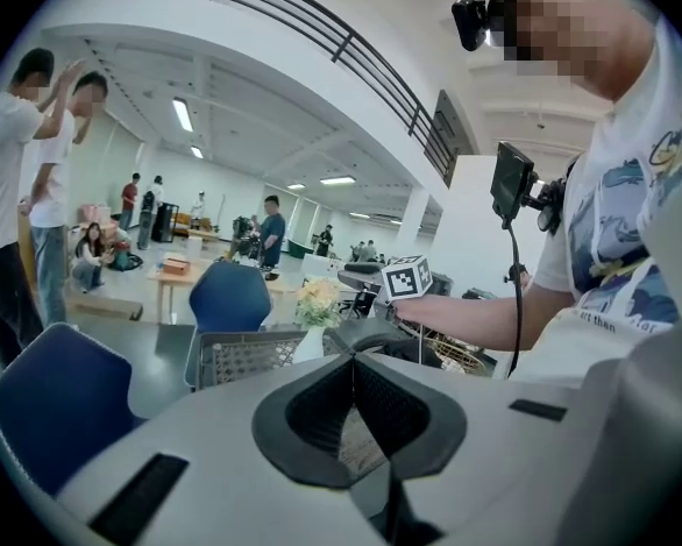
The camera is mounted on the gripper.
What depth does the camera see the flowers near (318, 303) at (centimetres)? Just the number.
51
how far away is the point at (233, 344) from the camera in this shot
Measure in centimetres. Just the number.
61
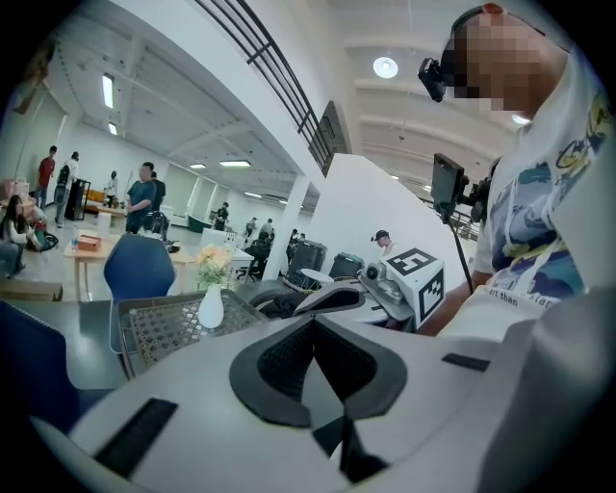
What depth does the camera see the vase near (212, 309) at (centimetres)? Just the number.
48
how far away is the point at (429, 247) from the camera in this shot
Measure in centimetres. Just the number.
278
